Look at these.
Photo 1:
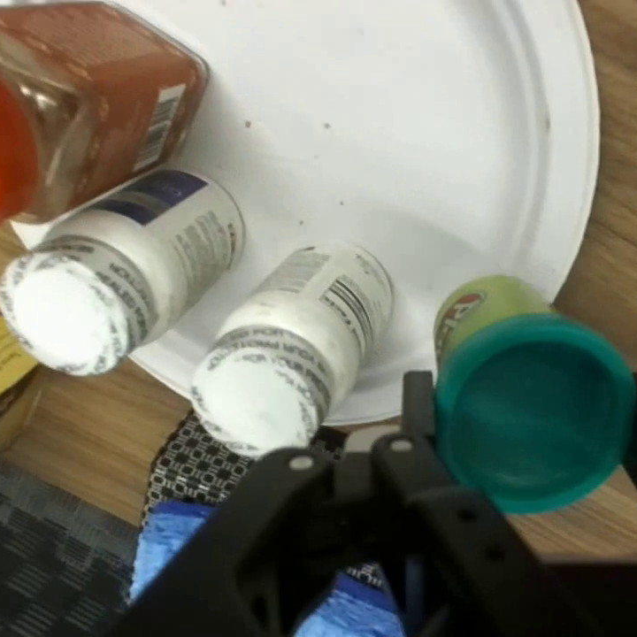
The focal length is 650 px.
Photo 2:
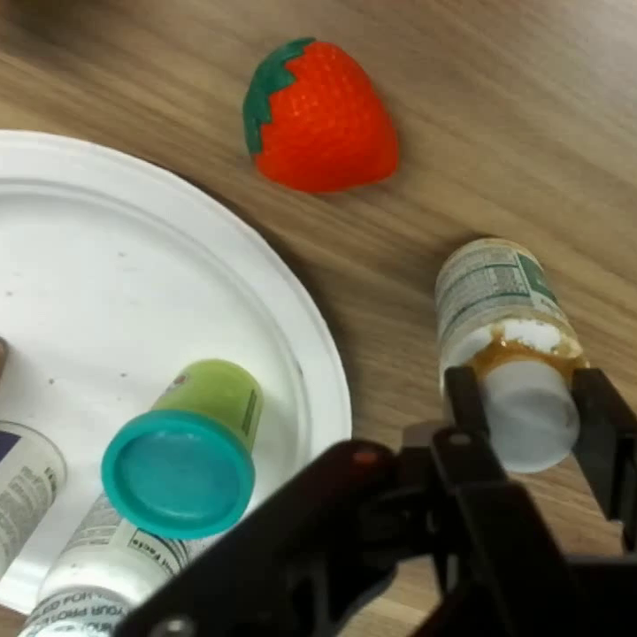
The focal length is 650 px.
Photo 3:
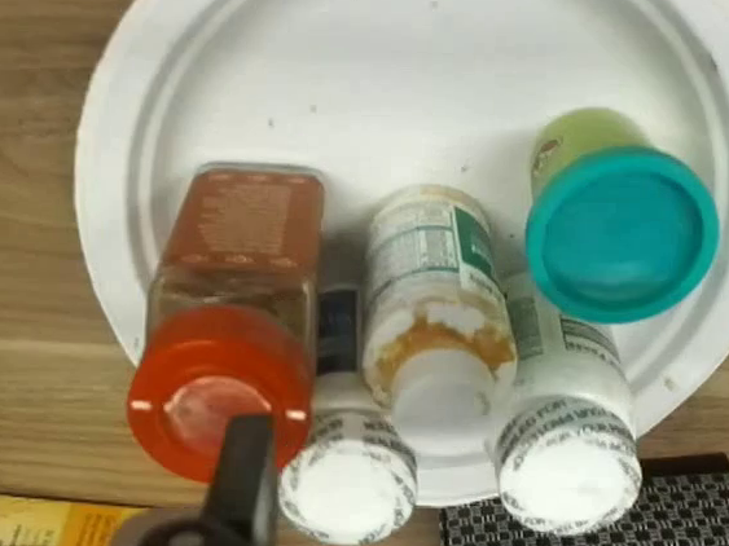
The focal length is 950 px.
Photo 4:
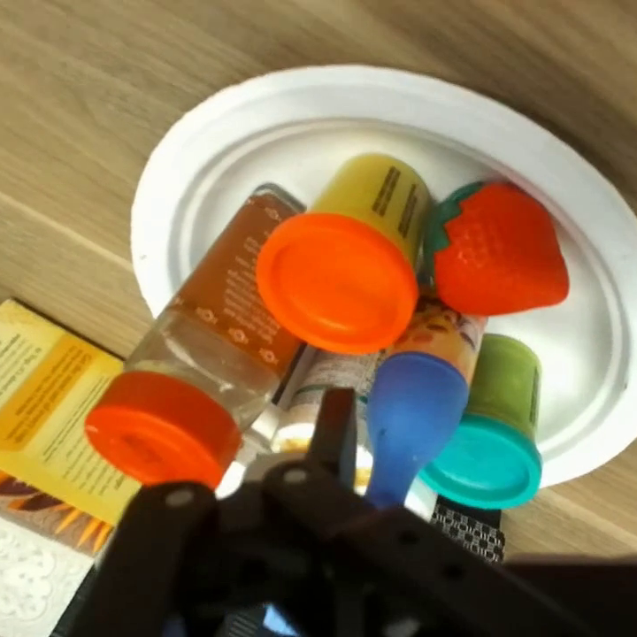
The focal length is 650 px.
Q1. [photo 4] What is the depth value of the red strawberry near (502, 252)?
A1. Approximately 20.3 cm.

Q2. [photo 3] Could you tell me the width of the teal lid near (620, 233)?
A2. Maybe 4.9 cm.

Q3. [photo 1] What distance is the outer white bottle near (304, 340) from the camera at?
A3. The depth is 19.4 cm.

